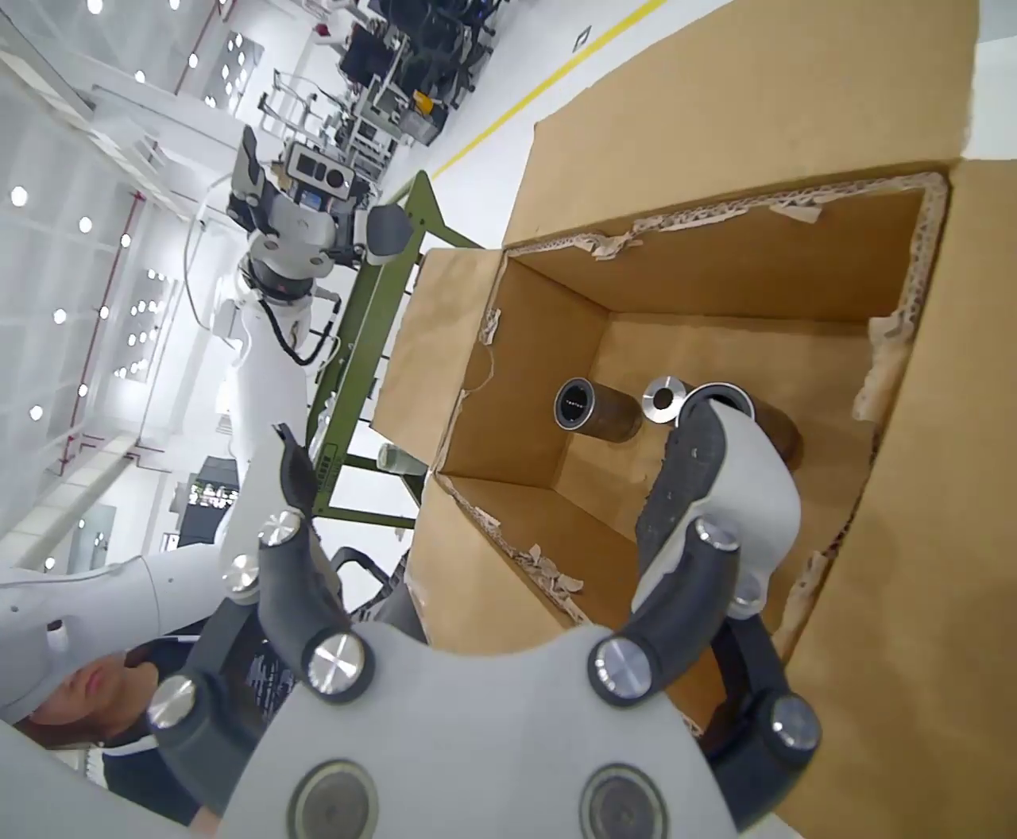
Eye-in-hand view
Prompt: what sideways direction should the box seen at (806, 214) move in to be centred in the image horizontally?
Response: left

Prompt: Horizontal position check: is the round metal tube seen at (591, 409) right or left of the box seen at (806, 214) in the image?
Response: left

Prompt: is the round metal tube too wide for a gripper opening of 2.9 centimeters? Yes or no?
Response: yes

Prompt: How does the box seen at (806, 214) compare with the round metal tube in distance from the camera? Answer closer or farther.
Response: closer

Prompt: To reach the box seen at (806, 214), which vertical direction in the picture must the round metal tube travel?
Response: up

